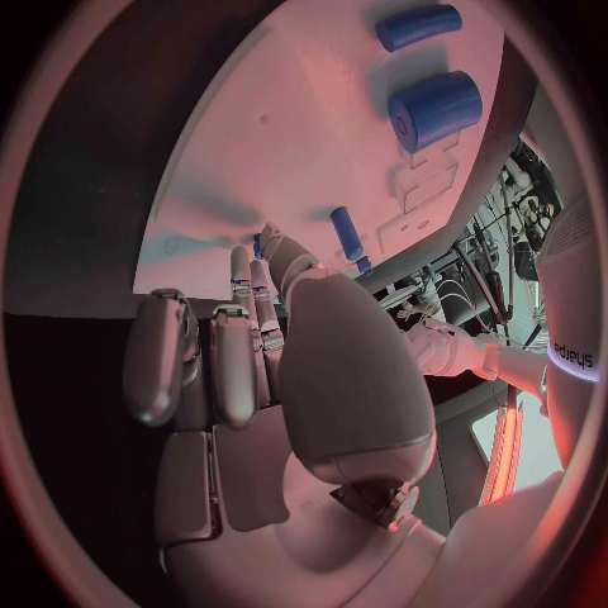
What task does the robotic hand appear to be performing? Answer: Handling small objects on a table
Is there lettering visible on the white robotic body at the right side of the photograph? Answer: Yes, there is lettering.
I'm checking: the spot at column 345, row 233 further than 9 cm from the camera? Answer yes or no. Answer: yes
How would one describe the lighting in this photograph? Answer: The scene is unevenly lit, with a reddish tint and dark areas around the edges.
Relative to the camera, is the spot at column 367, row 189 farther off than the spot at column 366, row 261? Answer yes or no. Answer: no
